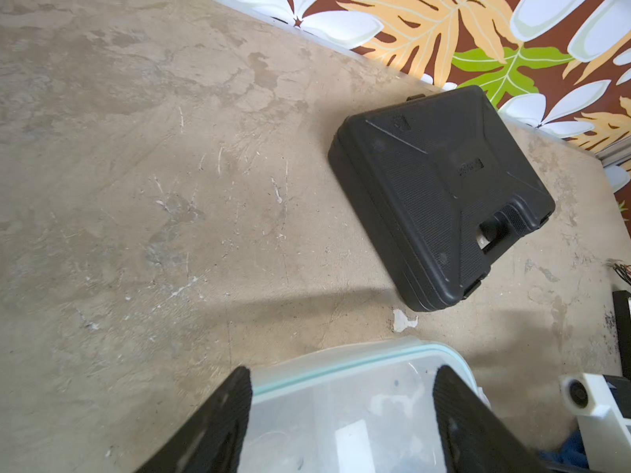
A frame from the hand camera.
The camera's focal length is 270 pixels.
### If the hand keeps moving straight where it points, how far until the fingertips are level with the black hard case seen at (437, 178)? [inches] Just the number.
7.6

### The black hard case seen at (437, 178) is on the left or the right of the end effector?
right

